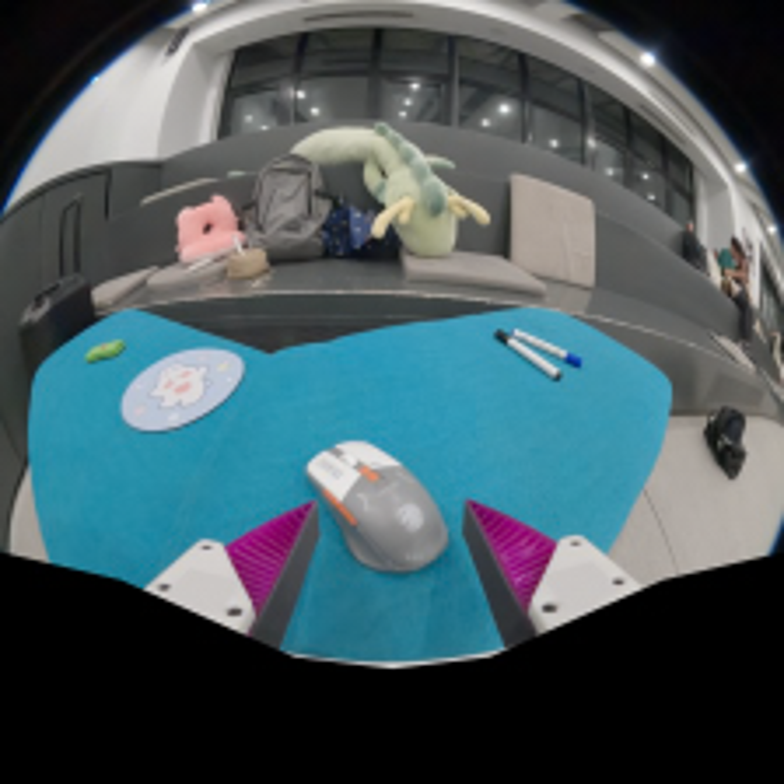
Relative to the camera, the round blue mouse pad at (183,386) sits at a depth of 34.4 cm.
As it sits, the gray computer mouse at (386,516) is 3.9 cm tall.
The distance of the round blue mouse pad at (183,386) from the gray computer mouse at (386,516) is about 33.0 cm.
